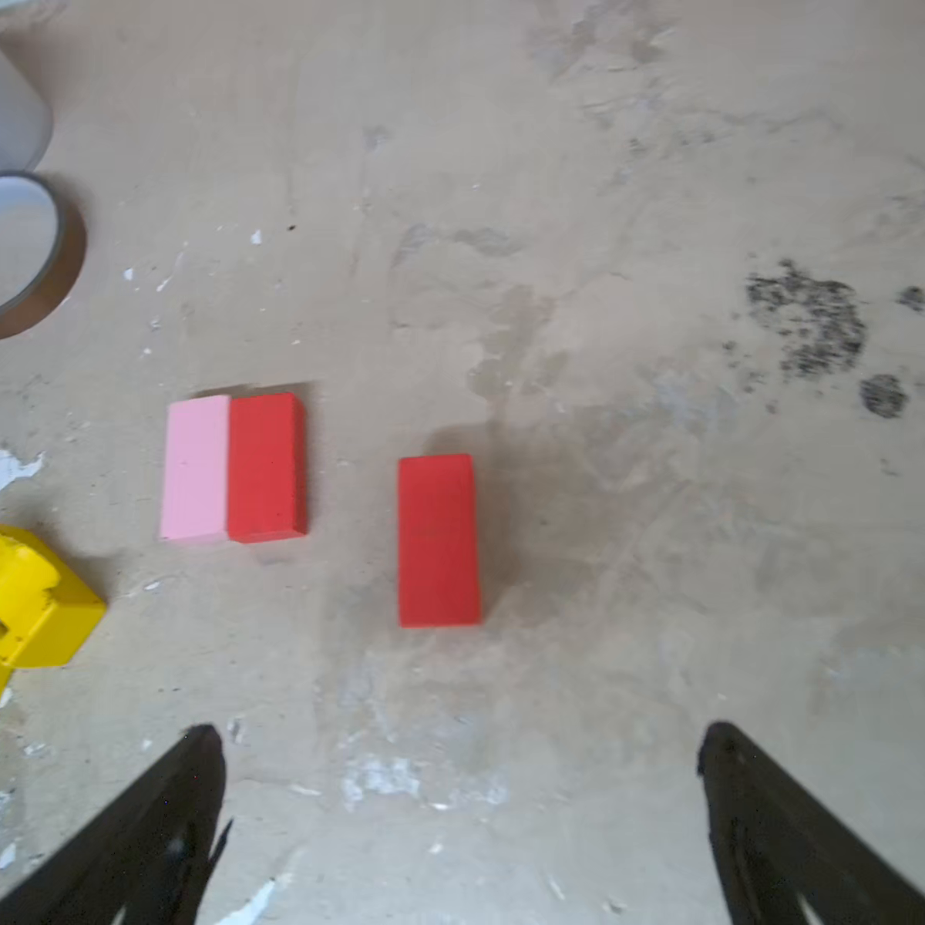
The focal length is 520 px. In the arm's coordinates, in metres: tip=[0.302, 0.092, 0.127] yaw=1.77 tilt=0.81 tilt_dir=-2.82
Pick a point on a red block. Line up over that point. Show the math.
Red block: at (437, 479)
Spot straight below the gripper: (492, 701)
Error right in the picture ≈ -0.017 m
Error up in the picture ≈ 0.076 m
Picture right, in the arm's axes = (cos(yaw), sin(yaw)) = (cos(1.77), sin(1.77)) = (-0.198, 0.980)
Picture up, in the arm's axes = (-sin(yaw), cos(yaw)) = (-0.980, -0.198)
Move = error right × picture right + error up × picture up = -0.017 × (-0.198, 0.980) + 0.076 × (-0.980, -0.198) = (-0.071, -0.032) m
New position = tip + move = (0.302, 0.092) + (-0.071, -0.032) = (0.231, 0.060) m
Length of the move = √((-0.071)² + (-0.032)²) = 0.078 m
Already lined up (within 0.02 m)? 0.078 ≥ 0.02, so no
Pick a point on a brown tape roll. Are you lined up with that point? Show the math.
Brown tape roll: at (5, 190)
Spot straight below the gripper: (492, 701)
Error right in the picture ≈ -0.266 m
Error up in the picture ≈ 0.250 m
Picture right, in the arm's axes = (cos(yaw), sin(yaw)) = (cos(1.77), sin(1.77)) = (-0.198, 0.980)
Picture up, in the arm's axes = (-sin(yaw), cos(yaw)) = (-0.980, -0.198)
Move = error right × picture right + error up × picture up = -0.266 × (-0.198, 0.980) + 0.250 × (-0.980, -0.198) = (-0.192, -0.310) m
New position = tip + move = (0.302, 0.092) + (-0.192, -0.310) = (0.110, -0.218) m
Length of the move = √((-0.192)² + (-0.310)²) = 0.365 m
Lined up (within 0.02 m)? 0.365 ≥ 0.02, so no
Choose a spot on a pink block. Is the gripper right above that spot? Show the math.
Pink block: at (195, 479)
Spot straight below the gripper: (492, 701)
Error right in the picture ≈ -0.126 m
Error up in the picture ≈ 0.085 m
Picture right, in the arm's axes = (cos(yaw), sin(yaw)) = (cos(1.77), sin(1.77)) = (-0.198, 0.980)
Picture up, in the arm's axes = (-sin(yaw), cos(yaw)) = (-0.980, -0.198)
Move = error right × picture right + error up × picture up = -0.126 × (-0.198, 0.980) + 0.085 × (-0.980, -0.198) = (-0.058, -0.140) m
New position = tip + move = (0.302, 0.092) + (-0.058, -0.140) = (0.244, -0.048) m
Length of the move = √((-0.058)² + (-0.140)²) = 0.152 m
Lined up (within 0.02 m)? 0.152 ≥ 0.02, so no
